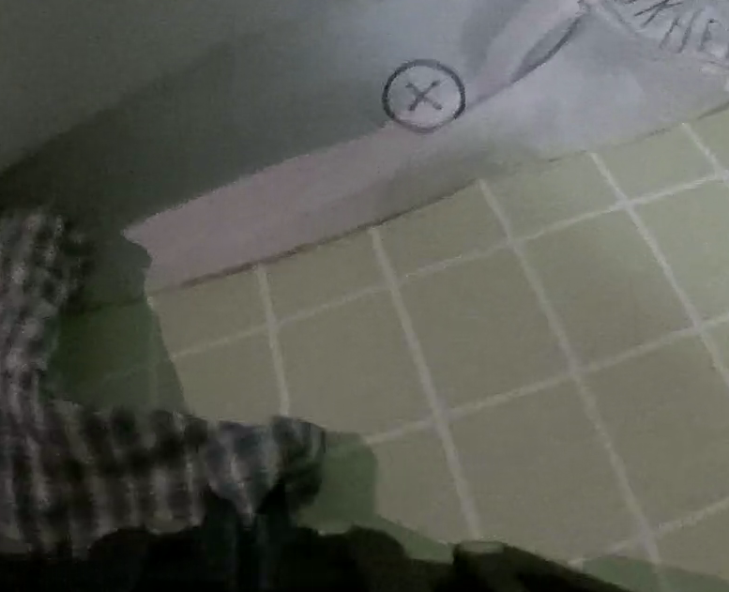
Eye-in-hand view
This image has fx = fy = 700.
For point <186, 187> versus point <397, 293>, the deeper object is point <186, 187>.
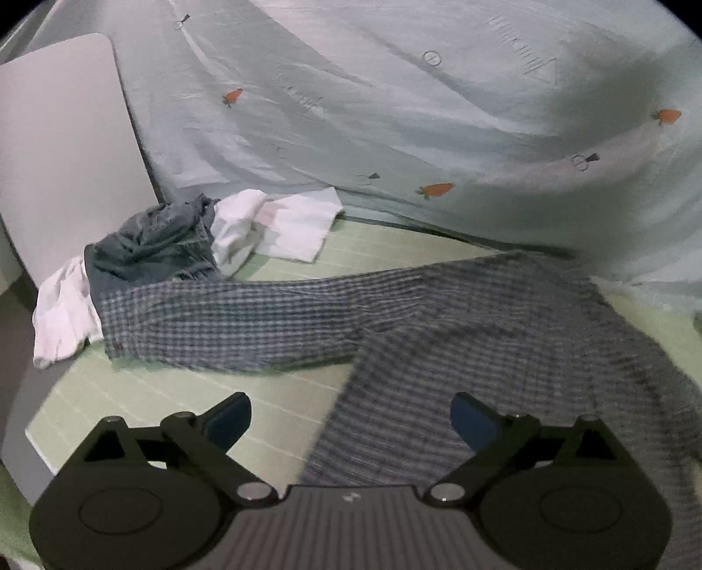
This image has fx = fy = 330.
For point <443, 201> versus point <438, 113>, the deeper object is point <443, 201>.
